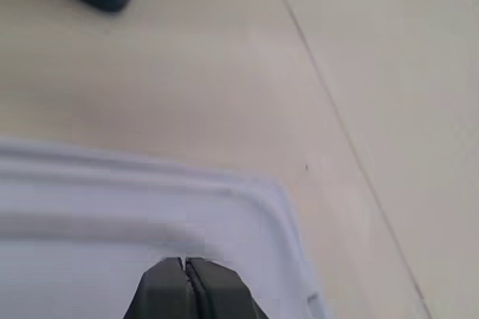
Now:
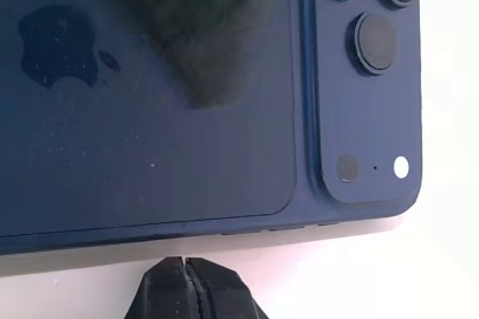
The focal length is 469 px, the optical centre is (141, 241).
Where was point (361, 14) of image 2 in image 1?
out of view
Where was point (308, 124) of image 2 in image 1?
out of view
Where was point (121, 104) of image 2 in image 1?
out of view
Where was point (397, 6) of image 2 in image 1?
out of view
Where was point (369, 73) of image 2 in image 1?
out of view
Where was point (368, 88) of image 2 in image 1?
out of view
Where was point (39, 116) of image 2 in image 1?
out of view
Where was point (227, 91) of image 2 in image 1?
out of view
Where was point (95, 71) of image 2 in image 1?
out of view
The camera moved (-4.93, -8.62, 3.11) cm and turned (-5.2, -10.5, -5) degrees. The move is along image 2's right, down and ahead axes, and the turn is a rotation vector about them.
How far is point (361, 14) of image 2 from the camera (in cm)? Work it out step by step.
In image 1: out of view, so can't triangulate
Depth by eye ≈ 12.5 cm
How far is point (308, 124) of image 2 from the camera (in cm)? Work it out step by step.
In image 1: out of view, so can't triangulate
Depth by eye ≈ 11.9 cm
